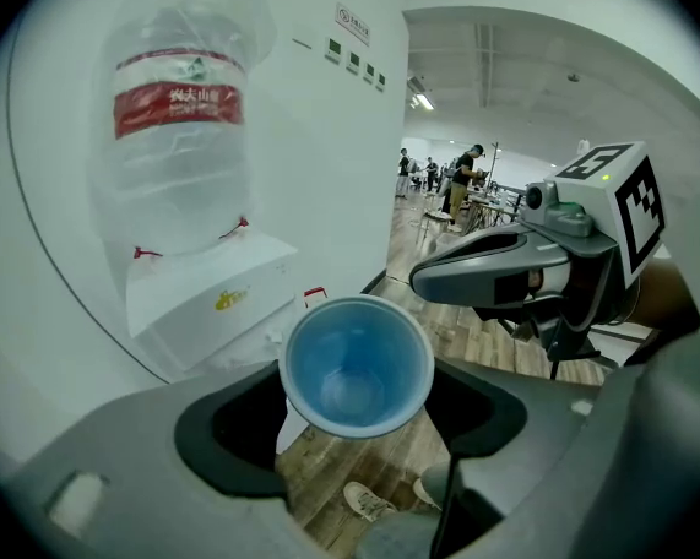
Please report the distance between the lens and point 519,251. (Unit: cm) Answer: About 8.9 centimeters
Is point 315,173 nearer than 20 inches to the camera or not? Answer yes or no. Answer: No
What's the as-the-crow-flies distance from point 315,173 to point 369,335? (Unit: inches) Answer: About 27.5 inches
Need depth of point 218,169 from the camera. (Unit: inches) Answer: About 7.9 inches
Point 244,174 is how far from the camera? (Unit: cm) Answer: About 26.3 centimeters
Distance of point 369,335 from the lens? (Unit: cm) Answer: About 11.6 centimeters
